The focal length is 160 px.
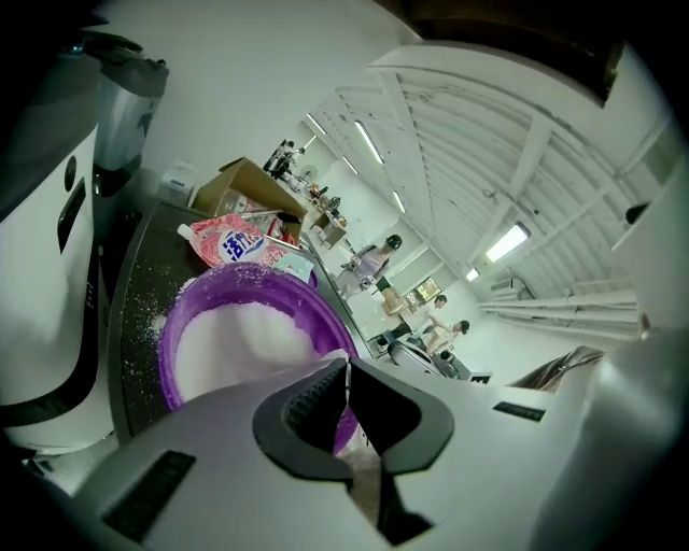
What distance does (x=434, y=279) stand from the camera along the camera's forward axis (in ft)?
15.25

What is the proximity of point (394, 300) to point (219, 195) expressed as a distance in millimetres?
4683

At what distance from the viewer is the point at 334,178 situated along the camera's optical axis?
5.01 m

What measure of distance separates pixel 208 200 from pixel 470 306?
5.65 m

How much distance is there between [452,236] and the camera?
11.839ft

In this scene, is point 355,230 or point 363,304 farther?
point 355,230

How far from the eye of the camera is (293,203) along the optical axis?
96.3 centimetres

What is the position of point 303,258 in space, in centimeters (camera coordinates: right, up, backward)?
(-10.1, 5.0, -40.0)

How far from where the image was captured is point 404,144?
2329 millimetres

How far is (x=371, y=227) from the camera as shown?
512.8 centimetres

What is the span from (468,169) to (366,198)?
3.82 m

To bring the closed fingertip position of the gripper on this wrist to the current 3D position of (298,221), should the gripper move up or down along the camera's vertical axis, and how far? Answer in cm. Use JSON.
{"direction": "up", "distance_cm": 43.8}

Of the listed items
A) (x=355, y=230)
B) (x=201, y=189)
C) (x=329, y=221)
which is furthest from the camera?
(x=355, y=230)

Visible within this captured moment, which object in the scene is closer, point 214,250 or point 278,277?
point 278,277

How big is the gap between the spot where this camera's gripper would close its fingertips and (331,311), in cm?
8.6

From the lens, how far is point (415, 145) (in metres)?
2.13

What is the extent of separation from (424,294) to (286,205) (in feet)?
15.73

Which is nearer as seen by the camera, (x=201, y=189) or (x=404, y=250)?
(x=201, y=189)

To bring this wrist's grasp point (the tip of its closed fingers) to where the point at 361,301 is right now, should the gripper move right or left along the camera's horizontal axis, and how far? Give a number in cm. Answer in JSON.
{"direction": "right", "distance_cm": 32.2}

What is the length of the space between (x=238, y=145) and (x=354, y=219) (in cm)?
462.3

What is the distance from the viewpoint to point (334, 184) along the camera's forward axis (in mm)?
5030

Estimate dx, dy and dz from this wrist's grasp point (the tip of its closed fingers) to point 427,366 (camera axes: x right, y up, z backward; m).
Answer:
(0.122, -0.082, -0.106)

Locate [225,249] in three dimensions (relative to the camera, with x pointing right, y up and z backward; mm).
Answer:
(-227, 57, -271)

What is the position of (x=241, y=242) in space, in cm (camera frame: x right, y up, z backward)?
(-21.3, 7.6, -30.5)

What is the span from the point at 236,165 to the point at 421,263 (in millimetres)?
5244

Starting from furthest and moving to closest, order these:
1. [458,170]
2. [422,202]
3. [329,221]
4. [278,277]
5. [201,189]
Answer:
1. [329,221]
2. [422,202]
3. [458,170]
4. [201,189]
5. [278,277]

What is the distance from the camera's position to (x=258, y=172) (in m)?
0.68
